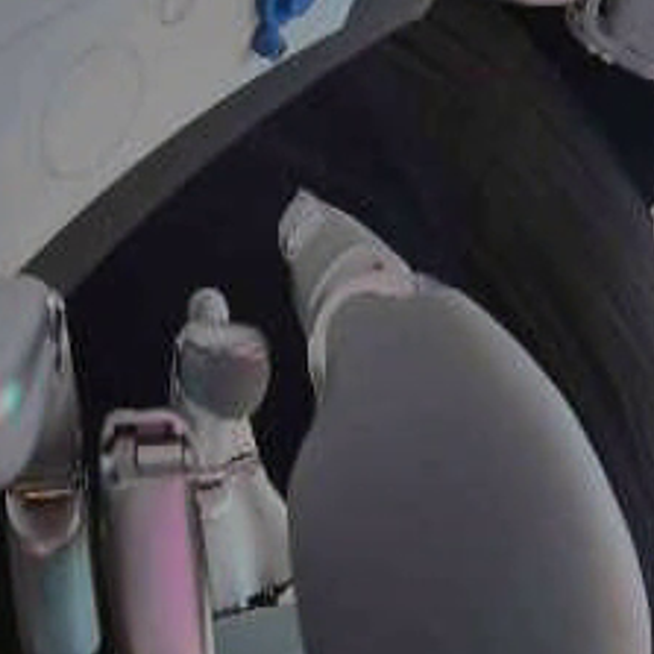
Given the spot at column 268, row 27 and the spot at column 42, row 65, the farther one from the lens is the spot at column 268, row 27.
In this image, the depth of the spot at column 203, row 19 is roughly 20 cm.
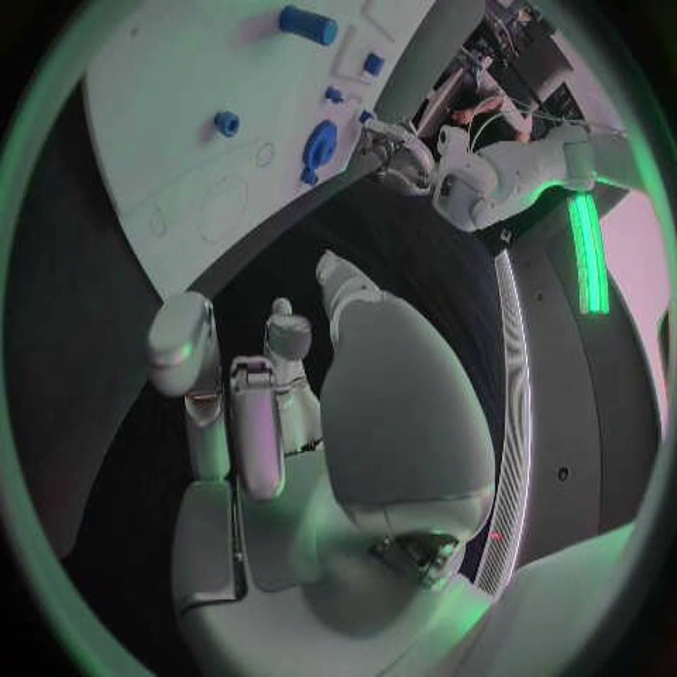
Given the spot at column 236, row 230 and the spot at column 230, row 144, the farther one from the lens is the spot at column 236, row 230.
In this image, the depth of the spot at column 227, row 174 is roughly 13 cm.
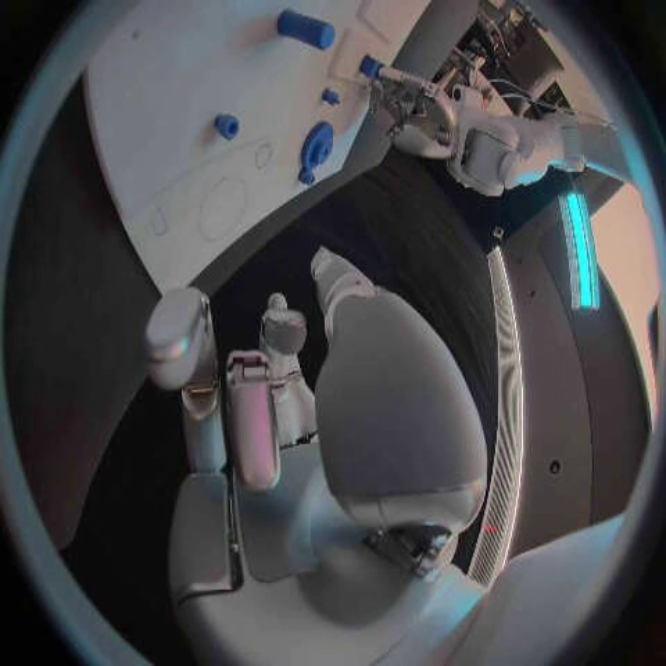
Given the spot at column 280, row 199 and the spot at column 214, row 217, the farther one from the lens is the spot at column 280, row 199.
In this image, the depth of the spot at column 161, row 278 is roughly 14 cm.
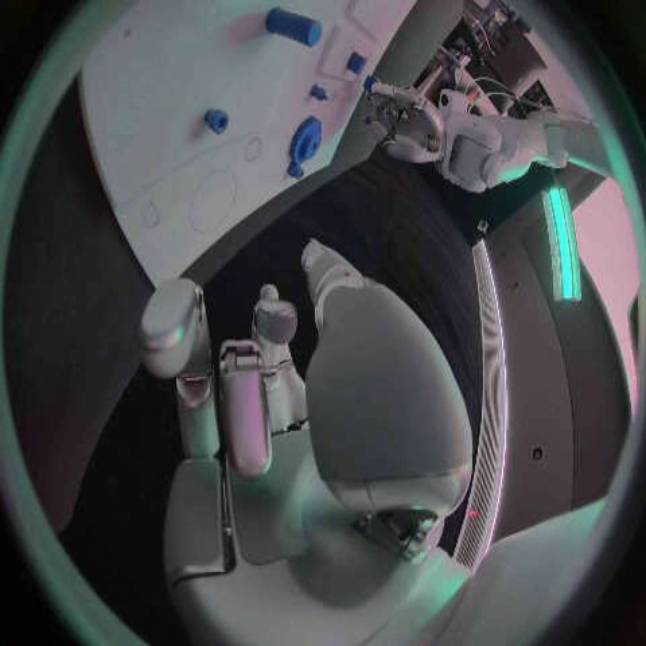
Given the spot at column 296, row 158 and the spot at column 187, row 156, the farther one from the lens is the spot at column 296, row 158.
In this image, the depth of the spot at column 248, row 131 is roughly 13 cm.
